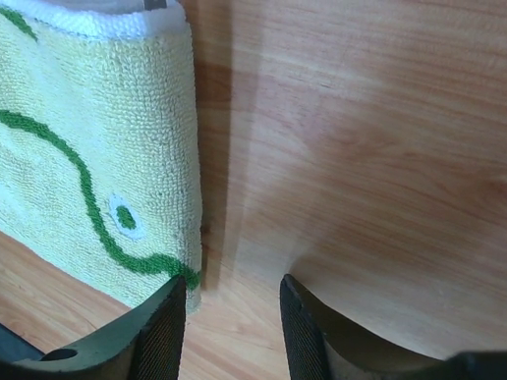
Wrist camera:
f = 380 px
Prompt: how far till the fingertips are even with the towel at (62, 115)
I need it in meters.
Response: roughly 0.035 meters

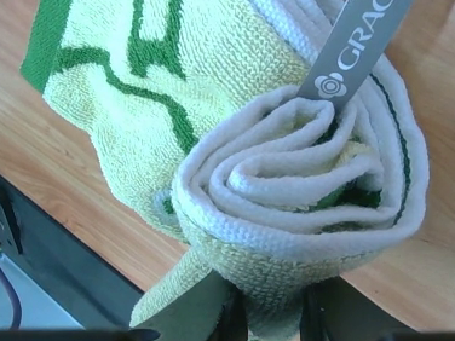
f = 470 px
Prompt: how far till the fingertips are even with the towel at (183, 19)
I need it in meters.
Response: roughly 0.041 meters

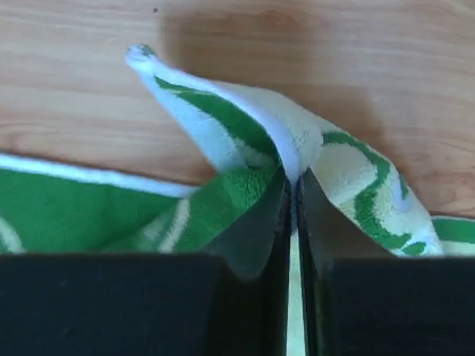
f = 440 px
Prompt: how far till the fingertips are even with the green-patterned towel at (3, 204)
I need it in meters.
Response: roughly 0.022 meters

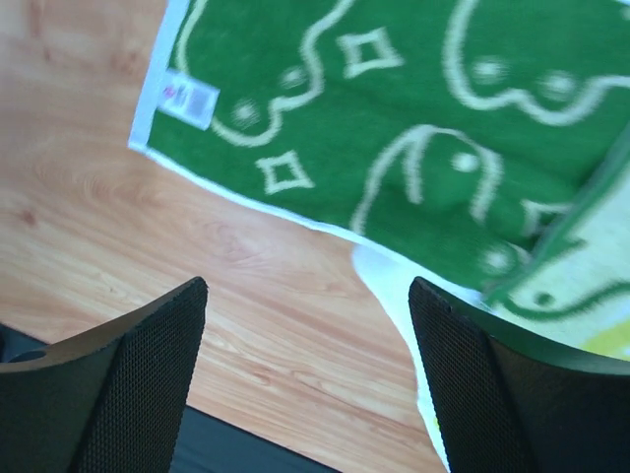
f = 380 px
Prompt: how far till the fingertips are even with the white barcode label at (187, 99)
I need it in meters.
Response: roughly 0.187 meters

